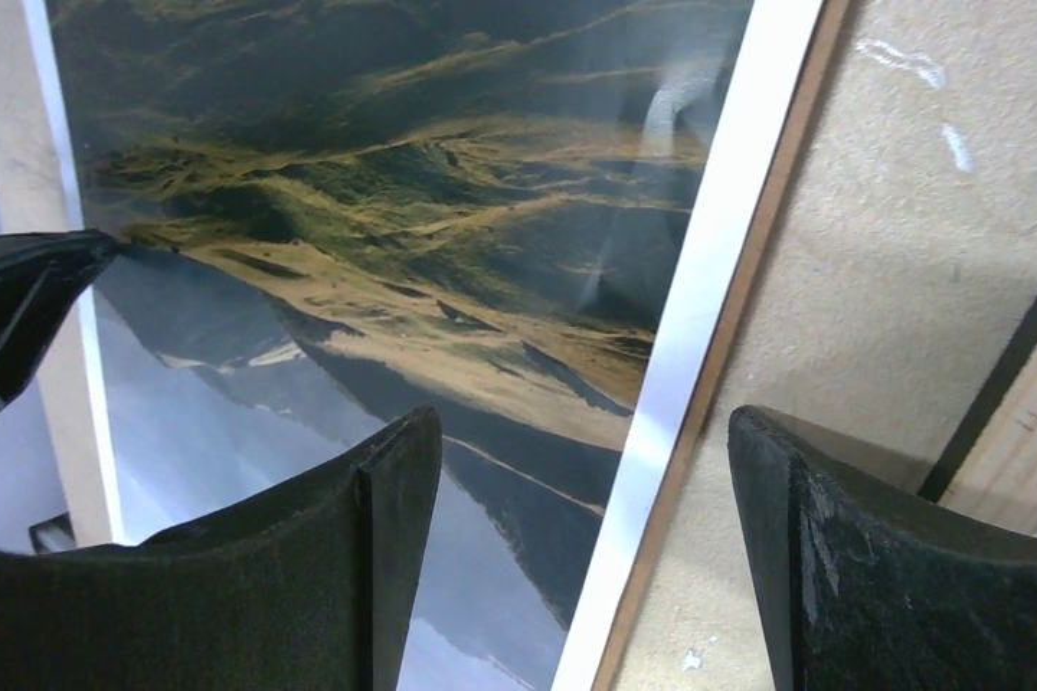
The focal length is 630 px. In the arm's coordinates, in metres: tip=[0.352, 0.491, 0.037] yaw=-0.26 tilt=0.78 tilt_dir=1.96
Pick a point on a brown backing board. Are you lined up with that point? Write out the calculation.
Brown backing board: at (828, 32)
Where the gripper would land, going straight down: (623, 395)
Offset right in the image ≈ 0.044 m
Offset up in the image ≈ 0.083 m
Image right, in the arm's axes = (cos(yaw), sin(yaw)) = (cos(-0.26), sin(-0.26)) = (0.966, -0.257)
Image up, in the arm's axes = (-sin(yaw), cos(yaw)) = (0.257, 0.966)
Move = offset right × image right + offset up × image up = 0.044 × (0.966, -0.257) + 0.083 × (0.257, 0.966) = (0.064, 0.069) m
New position = tip + move = (0.352, 0.491) + (0.064, 0.069) = (0.416, 0.560) m
Length of the move = √(0.064² + 0.069²) = 0.094 m
Lined up (within 0.02 m)? 0.094 ≥ 0.02, so no
